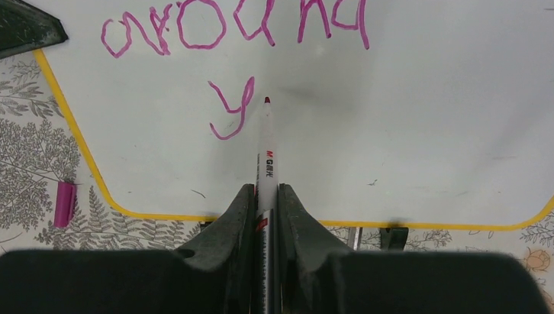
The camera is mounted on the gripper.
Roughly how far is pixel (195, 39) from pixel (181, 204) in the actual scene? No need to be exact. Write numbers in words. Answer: one hundred thirty-eight millimetres
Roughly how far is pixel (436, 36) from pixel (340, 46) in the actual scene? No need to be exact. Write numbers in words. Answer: forty-nine millimetres
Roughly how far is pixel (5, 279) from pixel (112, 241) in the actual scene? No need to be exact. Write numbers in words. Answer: three hundred millimetres
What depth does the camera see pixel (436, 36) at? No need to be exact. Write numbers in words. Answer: one hundred seventy-two millimetres
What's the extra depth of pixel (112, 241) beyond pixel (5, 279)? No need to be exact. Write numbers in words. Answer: two hundred sixty-six millimetres
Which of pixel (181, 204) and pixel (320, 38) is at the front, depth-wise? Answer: pixel (320, 38)
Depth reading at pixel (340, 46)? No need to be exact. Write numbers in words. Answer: one hundred seventy-eight millimetres
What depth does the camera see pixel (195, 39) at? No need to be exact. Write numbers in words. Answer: one hundred seventy-nine millimetres
